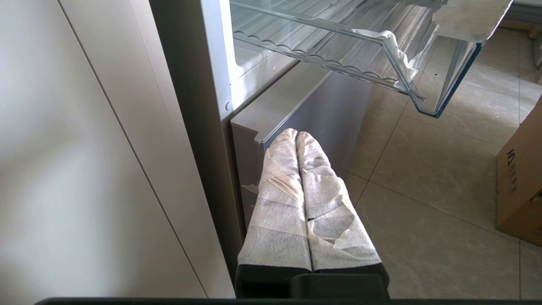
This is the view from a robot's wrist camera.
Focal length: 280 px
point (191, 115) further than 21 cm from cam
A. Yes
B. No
A
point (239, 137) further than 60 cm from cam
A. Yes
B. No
B
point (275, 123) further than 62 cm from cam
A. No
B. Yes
A
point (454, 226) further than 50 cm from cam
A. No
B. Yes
B
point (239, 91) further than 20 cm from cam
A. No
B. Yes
B
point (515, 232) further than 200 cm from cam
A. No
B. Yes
A
